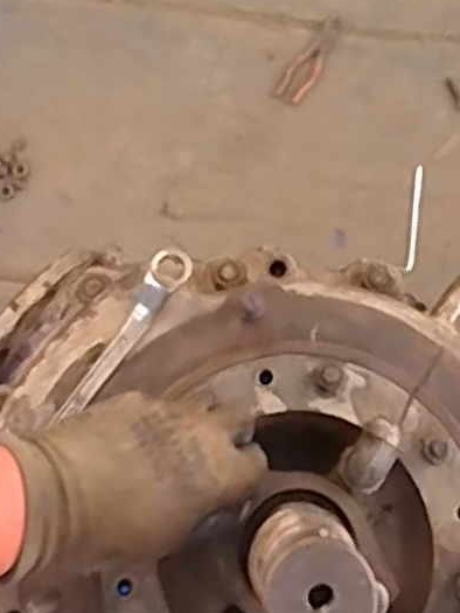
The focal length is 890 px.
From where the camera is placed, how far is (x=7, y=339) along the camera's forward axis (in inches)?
31.47

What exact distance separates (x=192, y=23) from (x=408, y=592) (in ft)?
3.812

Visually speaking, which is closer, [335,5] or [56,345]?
[56,345]

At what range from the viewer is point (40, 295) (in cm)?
80.9

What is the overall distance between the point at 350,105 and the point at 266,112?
0.142m

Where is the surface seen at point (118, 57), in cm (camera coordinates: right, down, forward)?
(-19.1, -42.6, 150.5)

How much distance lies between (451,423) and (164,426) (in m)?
0.213

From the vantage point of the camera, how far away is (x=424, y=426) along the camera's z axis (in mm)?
604

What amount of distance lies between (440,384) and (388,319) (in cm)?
5.8

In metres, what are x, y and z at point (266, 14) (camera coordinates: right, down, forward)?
(0.063, -0.513, 1.521)

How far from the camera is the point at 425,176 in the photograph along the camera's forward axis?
4.709ft

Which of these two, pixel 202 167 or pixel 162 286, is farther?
pixel 202 167

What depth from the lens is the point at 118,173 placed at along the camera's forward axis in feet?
4.805

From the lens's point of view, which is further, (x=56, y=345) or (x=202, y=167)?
(x=202, y=167)

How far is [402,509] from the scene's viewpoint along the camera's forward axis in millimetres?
615

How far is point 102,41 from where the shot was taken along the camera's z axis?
1513 mm

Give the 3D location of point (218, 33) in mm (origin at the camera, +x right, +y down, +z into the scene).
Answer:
(-20, -475, 1513)

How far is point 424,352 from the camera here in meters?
0.633

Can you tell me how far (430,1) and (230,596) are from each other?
122.4 cm

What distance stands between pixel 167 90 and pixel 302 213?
313mm

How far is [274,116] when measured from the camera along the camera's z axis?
147.5cm
